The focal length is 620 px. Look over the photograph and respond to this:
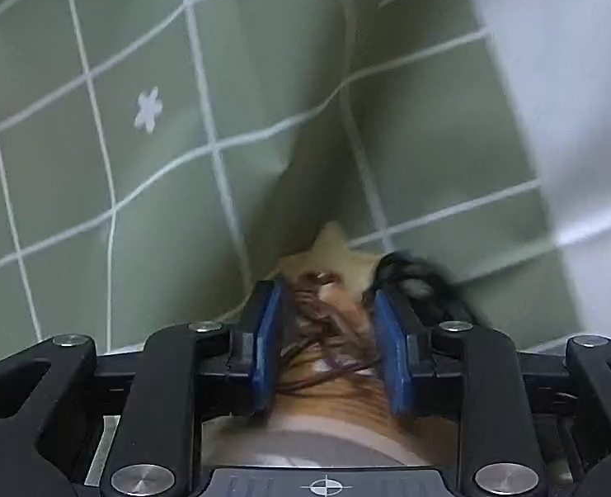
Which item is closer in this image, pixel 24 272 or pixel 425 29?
pixel 425 29

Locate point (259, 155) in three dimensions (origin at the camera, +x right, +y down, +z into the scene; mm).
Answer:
(-13, -26, 171)

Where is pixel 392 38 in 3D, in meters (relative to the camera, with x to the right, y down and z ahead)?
(0.027, -0.063, 0.179)

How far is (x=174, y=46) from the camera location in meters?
0.186

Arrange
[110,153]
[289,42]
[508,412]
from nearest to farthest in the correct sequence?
[508,412] → [289,42] → [110,153]

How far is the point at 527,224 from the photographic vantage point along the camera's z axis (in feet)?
0.570

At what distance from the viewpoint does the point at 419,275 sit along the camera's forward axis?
0.172m

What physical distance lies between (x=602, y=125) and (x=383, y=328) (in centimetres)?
9.7

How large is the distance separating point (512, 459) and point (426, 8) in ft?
0.487

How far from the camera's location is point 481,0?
0.570 feet

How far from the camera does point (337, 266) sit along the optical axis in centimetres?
18.4

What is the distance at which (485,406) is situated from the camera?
80mm

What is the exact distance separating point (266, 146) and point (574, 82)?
9.4cm

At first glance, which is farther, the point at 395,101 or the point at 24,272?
the point at 24,272

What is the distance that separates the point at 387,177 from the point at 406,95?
0.084ft

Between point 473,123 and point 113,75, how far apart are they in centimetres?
12.1

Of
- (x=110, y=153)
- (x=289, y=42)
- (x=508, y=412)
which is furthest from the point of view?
(x=110, y=153)

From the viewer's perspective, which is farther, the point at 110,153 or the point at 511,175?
the point at 110,153

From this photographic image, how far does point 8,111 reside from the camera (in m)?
0.214

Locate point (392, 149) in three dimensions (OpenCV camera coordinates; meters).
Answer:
(0.026, -0.030, 0.182)

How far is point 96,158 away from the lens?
0.204 meters

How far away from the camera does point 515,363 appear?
0.300 ft

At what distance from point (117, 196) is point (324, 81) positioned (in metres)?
0.080
